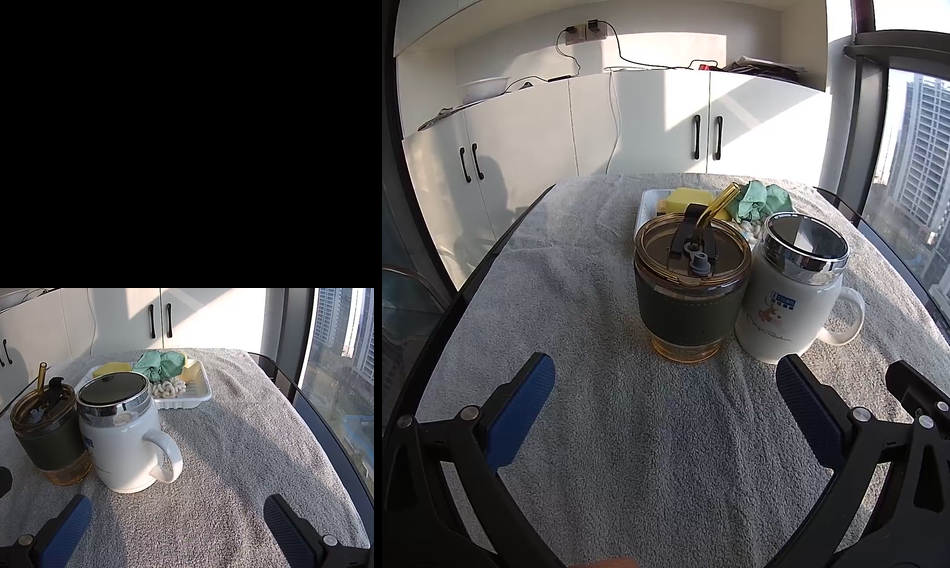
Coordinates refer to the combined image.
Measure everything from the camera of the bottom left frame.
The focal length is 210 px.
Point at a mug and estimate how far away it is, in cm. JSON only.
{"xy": [125, 445], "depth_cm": 19.4}
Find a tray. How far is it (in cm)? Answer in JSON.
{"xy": [194, 399], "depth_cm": 34.2}
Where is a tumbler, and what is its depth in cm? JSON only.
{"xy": [53, 435], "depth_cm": 19.2}
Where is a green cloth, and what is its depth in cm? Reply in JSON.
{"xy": [163, 367], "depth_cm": 37.7}
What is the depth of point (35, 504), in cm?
22.0
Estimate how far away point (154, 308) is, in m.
0.644
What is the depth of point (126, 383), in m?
0.198
